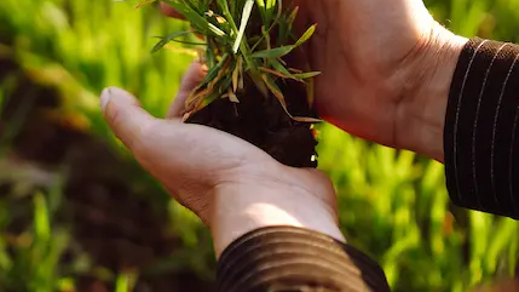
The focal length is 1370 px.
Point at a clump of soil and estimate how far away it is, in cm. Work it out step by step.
Position in the image: (266, 122)
Edge pixels: (192, 113), (315, 136)
Size in pixels = sqrt((315 - 192)**2 + (136 - 113)**2) = 125 px
True size ~ 6.1 cm
Distance from the camera = focal length * true size / size in pixels = 1370 * 6.1 / 125 = 66.9 cm
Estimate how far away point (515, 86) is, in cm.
63.0
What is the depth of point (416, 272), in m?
0.733
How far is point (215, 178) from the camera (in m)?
0.646
